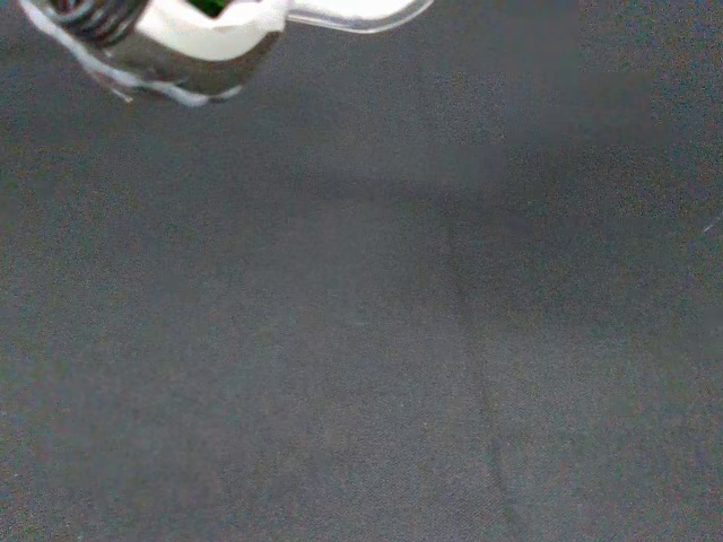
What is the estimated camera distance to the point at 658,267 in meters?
0.289

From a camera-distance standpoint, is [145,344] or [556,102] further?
[556,102]

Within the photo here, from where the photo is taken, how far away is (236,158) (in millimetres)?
324

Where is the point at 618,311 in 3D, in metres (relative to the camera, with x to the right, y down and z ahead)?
(0.099, 0.015, 0.270)

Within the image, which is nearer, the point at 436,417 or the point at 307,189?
the point at 436,417

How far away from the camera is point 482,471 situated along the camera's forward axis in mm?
219

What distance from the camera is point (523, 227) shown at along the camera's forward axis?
0.301m

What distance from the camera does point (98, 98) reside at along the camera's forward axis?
0.352 m

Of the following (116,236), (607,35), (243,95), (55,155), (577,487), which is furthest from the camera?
(607,35)

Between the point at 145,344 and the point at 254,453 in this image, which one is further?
the point at 145,344

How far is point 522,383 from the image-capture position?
24.3cm

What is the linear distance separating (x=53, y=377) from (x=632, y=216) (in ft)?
0.803

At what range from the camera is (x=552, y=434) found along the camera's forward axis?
23.0 cm

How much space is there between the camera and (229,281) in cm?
26.9

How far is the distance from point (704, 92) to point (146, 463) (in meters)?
0.353

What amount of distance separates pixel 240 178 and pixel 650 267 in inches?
7.14

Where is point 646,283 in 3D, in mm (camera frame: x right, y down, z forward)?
(114, 5, 281)

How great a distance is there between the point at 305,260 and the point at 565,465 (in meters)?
0.125

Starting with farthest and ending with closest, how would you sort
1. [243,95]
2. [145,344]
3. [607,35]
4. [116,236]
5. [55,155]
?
[607,35] > [243,95] > [55,155] > [116,236] > [145,344]

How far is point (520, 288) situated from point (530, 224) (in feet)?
0.134

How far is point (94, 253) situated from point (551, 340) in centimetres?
18.1

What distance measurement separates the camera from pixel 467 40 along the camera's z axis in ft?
1.378

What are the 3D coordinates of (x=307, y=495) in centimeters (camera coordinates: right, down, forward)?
(-1.7, 6.8, 21.0)
